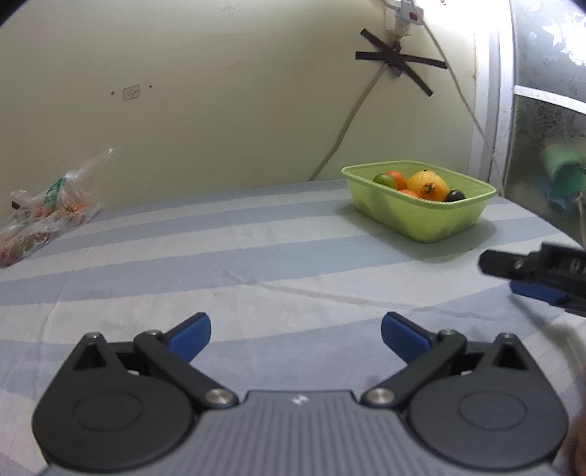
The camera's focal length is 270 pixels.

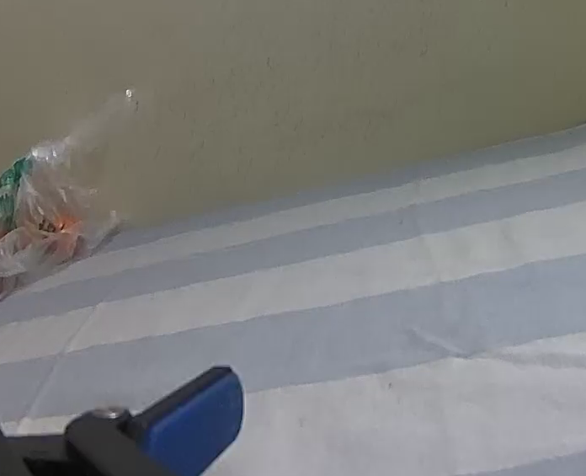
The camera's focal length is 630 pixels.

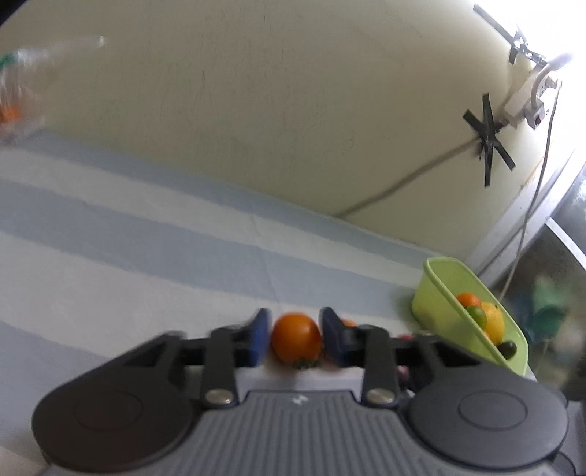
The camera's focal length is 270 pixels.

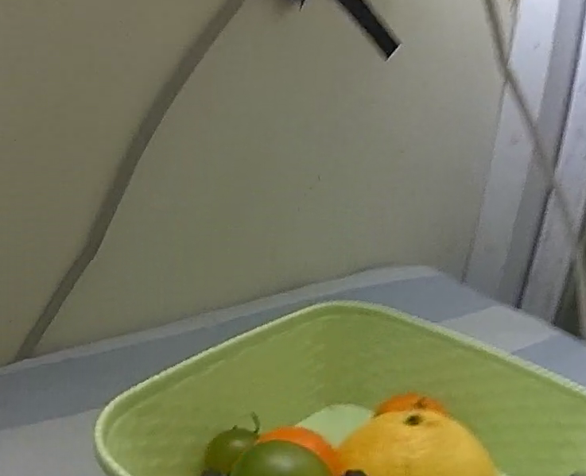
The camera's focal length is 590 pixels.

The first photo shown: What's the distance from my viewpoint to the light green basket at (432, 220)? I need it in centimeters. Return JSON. {"answer_cm": 24.9}
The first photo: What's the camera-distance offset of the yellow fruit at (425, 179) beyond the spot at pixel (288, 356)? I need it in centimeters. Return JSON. {"answer_cm": 12.9}
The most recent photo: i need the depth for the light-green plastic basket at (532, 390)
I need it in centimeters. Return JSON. {"answer_cm": 24.7}
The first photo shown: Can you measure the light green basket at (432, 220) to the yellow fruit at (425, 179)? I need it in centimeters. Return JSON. {"answer_cm": 7.3}
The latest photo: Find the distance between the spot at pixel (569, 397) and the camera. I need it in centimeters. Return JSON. {"answer_cm": 23.5}
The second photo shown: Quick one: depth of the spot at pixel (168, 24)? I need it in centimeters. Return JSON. {"answer_cm": 50.0}
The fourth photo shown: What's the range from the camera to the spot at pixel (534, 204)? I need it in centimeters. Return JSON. {"answer_cm": 53.5}
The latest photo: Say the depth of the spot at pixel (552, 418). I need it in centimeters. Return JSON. {"answer_cm": 23.8}
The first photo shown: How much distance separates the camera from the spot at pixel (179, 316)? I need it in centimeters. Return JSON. {"answer_cm": 19.4}
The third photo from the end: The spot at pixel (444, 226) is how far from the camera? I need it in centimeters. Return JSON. {"answer_cm": 33.8}
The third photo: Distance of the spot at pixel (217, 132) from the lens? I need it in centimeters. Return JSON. {"answer_cm": 27.1}
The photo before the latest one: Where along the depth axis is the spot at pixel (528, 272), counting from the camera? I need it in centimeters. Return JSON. {"answer_cm": 49.3}
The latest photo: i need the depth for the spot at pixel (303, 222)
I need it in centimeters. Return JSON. {"answer_cm": 43.7}
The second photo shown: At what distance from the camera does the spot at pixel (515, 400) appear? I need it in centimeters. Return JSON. {"answer_cm": 19.0}
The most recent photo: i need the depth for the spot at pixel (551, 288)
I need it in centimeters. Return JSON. {"answer_cm": 54.4}
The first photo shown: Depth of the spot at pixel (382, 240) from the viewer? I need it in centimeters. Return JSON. {"answer_cm": 28.7}
